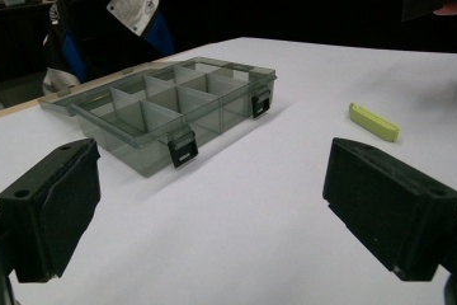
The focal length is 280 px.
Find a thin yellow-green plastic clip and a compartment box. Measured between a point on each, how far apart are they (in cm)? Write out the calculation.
Thin yellow-green plastic clip: at (363, 117), depth ≈ 27.1 cm
Compartment box: at (154, 113), depth ≈ 27.0 cm
Difference across the image ≈ 20.7 cm
Depth difference = 27.1 - 27.0 = 0.1 cm
Total distance = √(difference across the image² + depth difference²) = √(20.7² + 0.1²) = 20.7 cm
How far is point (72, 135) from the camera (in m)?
0.315
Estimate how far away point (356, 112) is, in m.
0.280
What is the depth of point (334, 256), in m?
0.159
